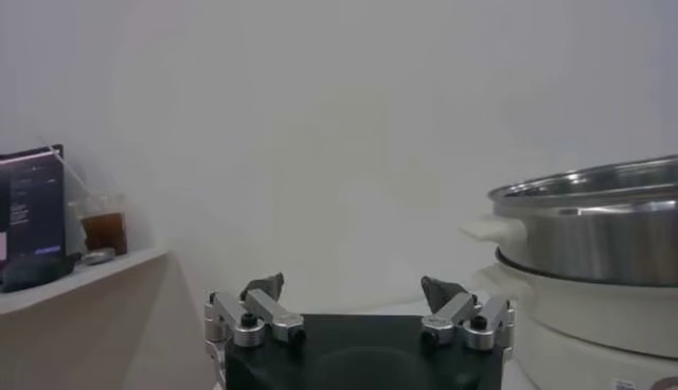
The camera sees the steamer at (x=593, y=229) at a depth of 279 mm.
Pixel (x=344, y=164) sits 721 mm from the camera.
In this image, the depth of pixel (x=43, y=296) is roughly 473 mm.
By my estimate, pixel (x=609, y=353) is 285 mm from the camera.
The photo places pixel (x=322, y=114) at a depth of 718 mm.
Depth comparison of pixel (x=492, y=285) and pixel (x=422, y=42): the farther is pixel (x=422, y=42).
